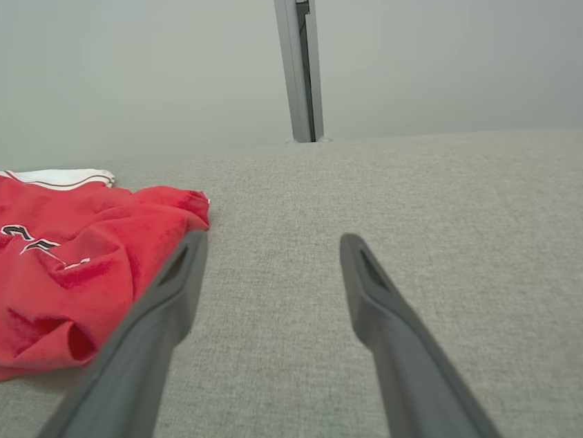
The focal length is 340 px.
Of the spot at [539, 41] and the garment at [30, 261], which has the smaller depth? Between the garment at [30, 261] and the spot at [539, 41], the nearer to the camera turns out to be the garment at [30, 261].
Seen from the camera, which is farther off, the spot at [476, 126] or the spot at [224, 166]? Between the spot at [476, 126] and the spot at [224, 166], the one lying at greater depth is the spot at [476, 126].
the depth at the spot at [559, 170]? The distance from the camera to the spot at [559, 170] is 11.2 inches.
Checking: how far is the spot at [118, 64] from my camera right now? Relative to the camera, the spot at [118, 64] sits at a depth of 26.0 inches.
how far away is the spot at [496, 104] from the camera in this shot The spot at [496, 104] appears at a camera distance of 24.0 inches.
